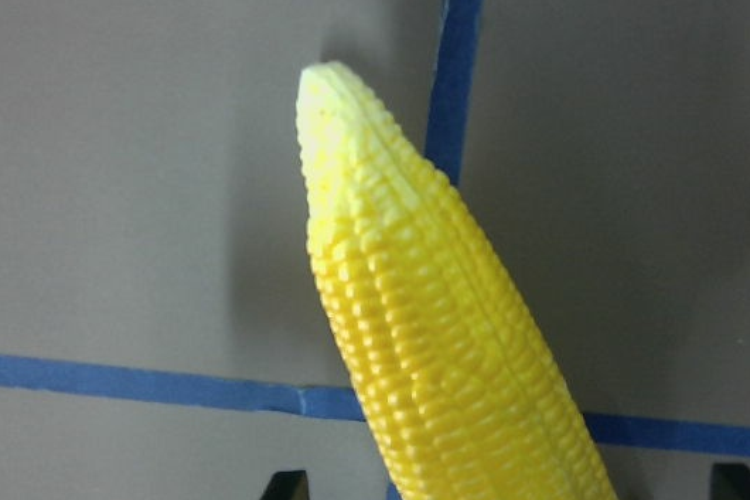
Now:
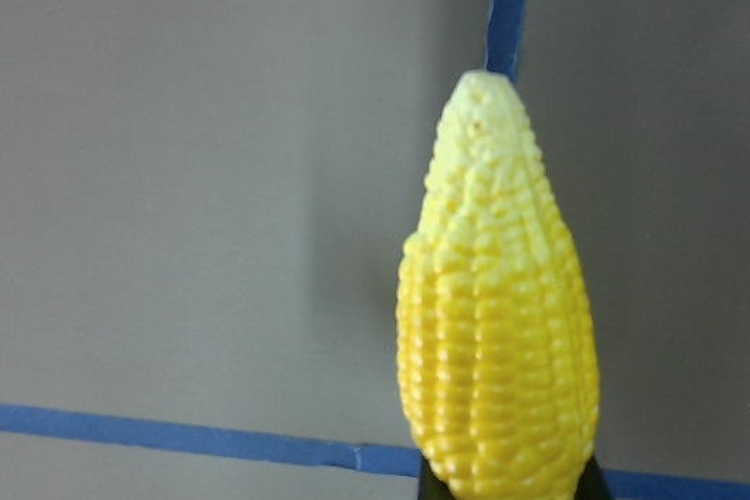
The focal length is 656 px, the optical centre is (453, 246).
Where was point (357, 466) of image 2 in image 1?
[301, 410]
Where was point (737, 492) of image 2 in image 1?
[721, 435]
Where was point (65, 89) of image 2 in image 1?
out of view
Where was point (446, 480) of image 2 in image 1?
moved
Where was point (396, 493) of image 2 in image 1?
[346, 440]
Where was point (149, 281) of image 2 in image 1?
[50, 198]
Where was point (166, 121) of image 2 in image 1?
[61, 2]
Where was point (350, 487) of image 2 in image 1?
[293, 434]
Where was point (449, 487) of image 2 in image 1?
moved
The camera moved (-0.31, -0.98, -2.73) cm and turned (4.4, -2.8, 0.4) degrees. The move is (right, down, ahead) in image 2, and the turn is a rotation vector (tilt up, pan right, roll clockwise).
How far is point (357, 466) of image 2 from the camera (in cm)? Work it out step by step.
Same point in image 1: (301, 410)
Lens distortion: small
With the camera's turn undone = (301, 410) rotated by (-4.4, 2.8, -0.4) degrees = (333, 464)
Disparity in x = 333 − 357 = -24 px
Pixels from centre = 333 − 453 = -120 px
Depth = (focal length × move right − pixels from centre × move ahead) / disparity = (656 × (-0.31) − (-120) × (-2.73)) / (-24) = (-203.36 − 327.6) / (-24) = -530.96 / (-24) = 22.1 cm
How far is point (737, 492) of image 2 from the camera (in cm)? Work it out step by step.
Same point in image 1: (721, 435)
Lens distortion: small
With the camera's turn undone = (721, 435) rotated by (-4.4, 2.8, -0.4) degrees = (768, 494)
Disparity in x = 768 − 737 = 31 px
Pixels from centre = 768 − 453 = 315 px
Depth = (focal length × move right − pixels from centre × move ahead) / disparity = (656 × (-0.31) − 315 × (-2.73)) / 31 = (-203.36 − (-859.95)) / 31 = 656.59 / 31 = 21.2 cm
